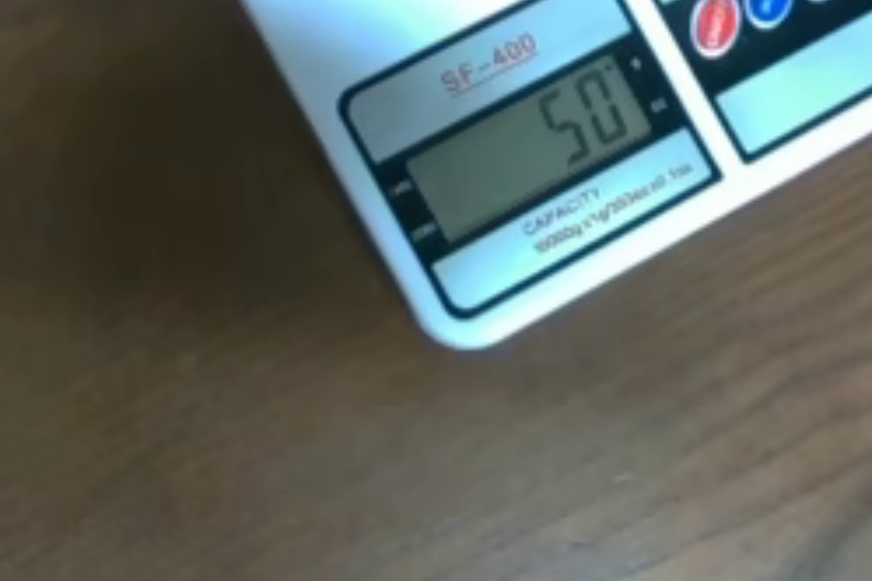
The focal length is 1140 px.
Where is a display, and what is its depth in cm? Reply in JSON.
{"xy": [569, 127], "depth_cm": 24.8}
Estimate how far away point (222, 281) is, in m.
0.26
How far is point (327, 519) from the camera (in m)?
0.25
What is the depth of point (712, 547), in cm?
25.2
